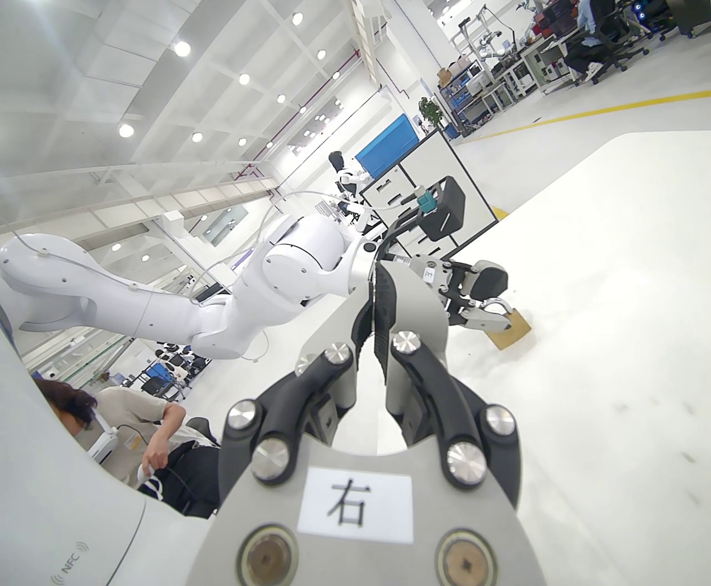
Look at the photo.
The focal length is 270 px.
farthest of the spot at pixel (437, 400) and the spot at pixel (621, 347): the spot at pixel (621, 347)
distance camera to the spot at pixel (348, 434): 147.4 cm
the spot at pixel (621, 347) → the spot at pixel (437, 400) length: 27.3 cm
farthest of the spot at pixel (598, 494) and the spot at pixel (159, 494): the spot at pixel (159, 494)
